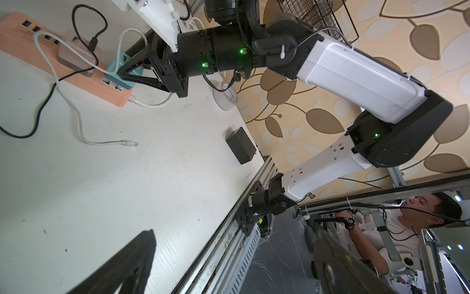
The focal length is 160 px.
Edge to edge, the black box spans 7.5 cm.
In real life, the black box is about 10.6 cm long.
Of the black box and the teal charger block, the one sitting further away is the black box.
